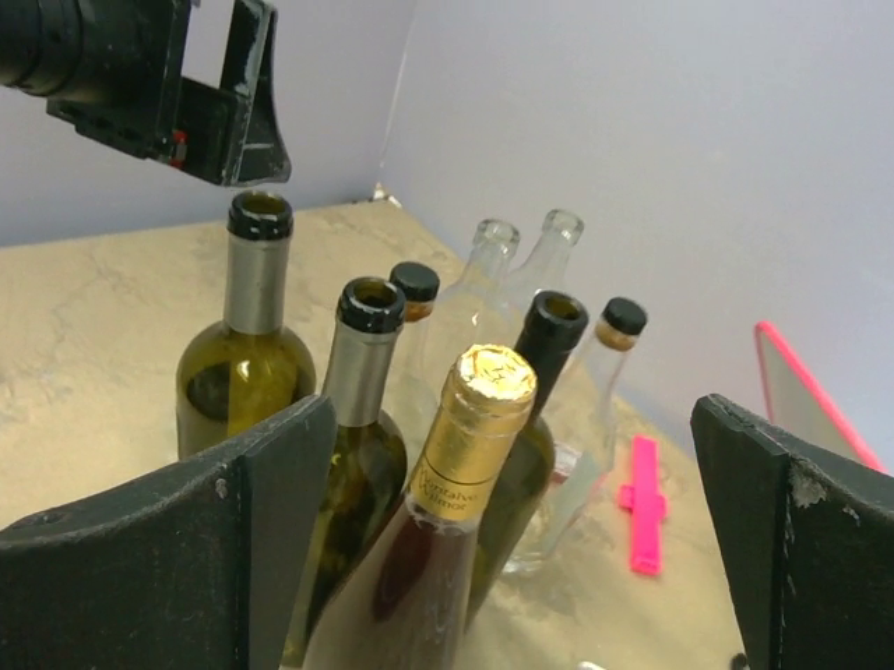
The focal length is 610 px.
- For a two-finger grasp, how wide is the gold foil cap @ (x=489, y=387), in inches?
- 1.0 in
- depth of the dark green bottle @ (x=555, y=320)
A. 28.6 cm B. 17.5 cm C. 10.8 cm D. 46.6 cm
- A
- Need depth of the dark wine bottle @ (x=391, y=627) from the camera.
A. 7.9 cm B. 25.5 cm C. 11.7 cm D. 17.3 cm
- B
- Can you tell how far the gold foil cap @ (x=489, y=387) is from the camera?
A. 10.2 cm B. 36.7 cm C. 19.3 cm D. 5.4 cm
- C
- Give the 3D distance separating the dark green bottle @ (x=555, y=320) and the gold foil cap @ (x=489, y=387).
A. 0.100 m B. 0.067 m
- A
